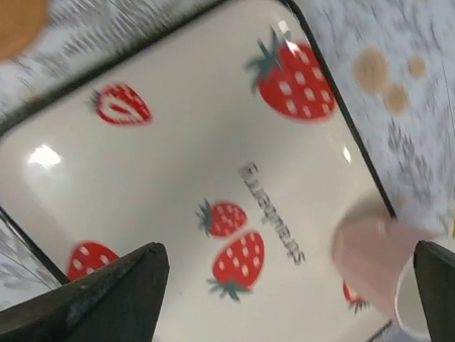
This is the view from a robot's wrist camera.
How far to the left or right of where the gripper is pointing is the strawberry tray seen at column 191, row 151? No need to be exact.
Left: 8 centimetres.
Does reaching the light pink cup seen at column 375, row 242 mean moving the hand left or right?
Right.
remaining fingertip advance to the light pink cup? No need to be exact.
12 centimetres.
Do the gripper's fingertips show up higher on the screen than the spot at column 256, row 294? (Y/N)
Y.
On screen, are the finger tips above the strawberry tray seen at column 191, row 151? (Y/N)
N.
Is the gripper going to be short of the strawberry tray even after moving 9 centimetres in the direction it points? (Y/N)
Y.
